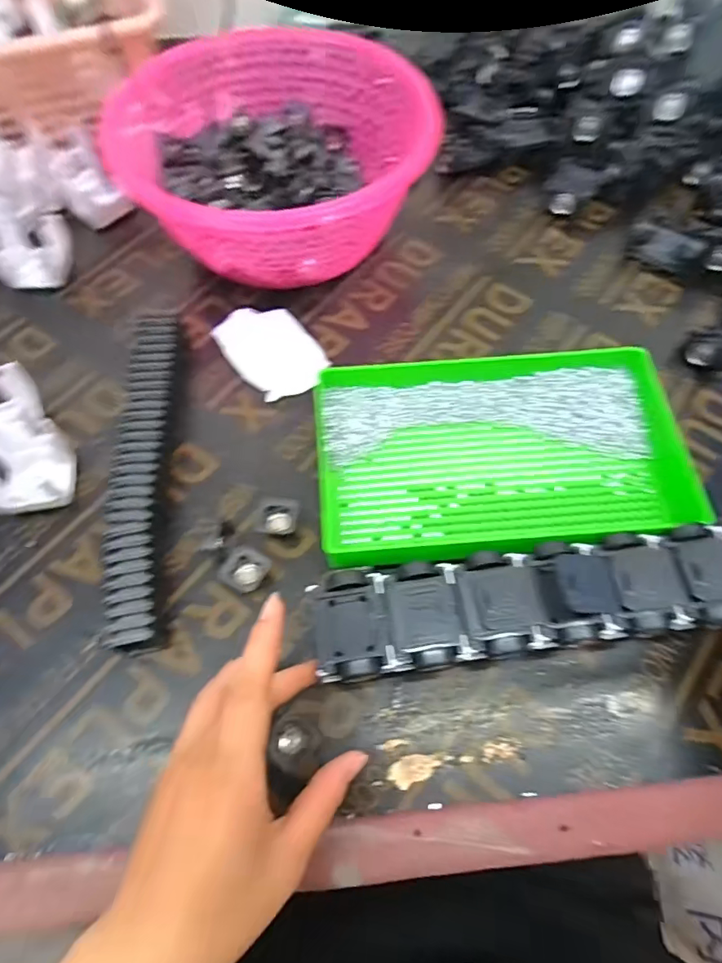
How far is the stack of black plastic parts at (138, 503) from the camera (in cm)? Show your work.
Opposite edges: (151, 314), (129, 652)
True size ≈ 24.4 cm
Apparent size = √((151 - 129)² + (652 - 314)²) = 339 px
Focal length ≈ 490 px
Distance = focal length · true size / apparent size = 490 · 24.4 / 339 = 35.3 cm
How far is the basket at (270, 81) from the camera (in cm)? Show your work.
Opposite edges: (98, 144), (441, 144)
True size ≈ 30.1 cm
Apparent size = 441 - 98 = 343 px
Distance = focal length · true size / apparent size = 490 · 30.1 / 343 = 43.0 cm
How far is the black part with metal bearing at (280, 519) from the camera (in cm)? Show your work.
Opposite edges: (257, 518), (298, 518)
True size ≈ 2.9 cm
Apparent size = 298 - 257 = 41 px
Distance = focal length · true size / apparent size = 490 · 2.9 / 41 = 34.7 cm
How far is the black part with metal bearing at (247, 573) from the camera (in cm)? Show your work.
Opposite edges: (220, 561), (267, 578)
True size ≈ 3.4 cm
Apparent size = √((267 - 220)² + (578 - 561)²) = 50 px
Distance = focal length · true size / apparent size = 490 · 3.4 / 50 = 33.3 cm
